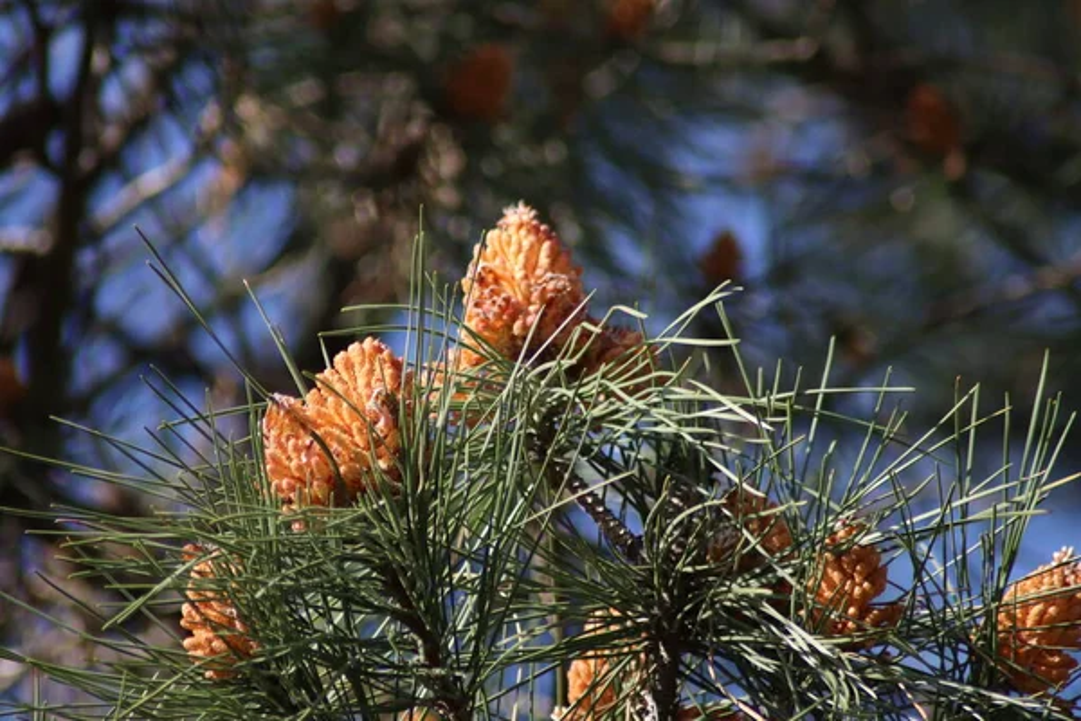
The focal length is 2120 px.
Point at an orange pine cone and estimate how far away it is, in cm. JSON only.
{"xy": [337, 429], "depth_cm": 60.0}
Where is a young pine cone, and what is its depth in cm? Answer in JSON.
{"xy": [539, 303], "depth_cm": 64.5}
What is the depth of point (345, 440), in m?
0.599
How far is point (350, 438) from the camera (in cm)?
60.0
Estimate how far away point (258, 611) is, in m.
0.595
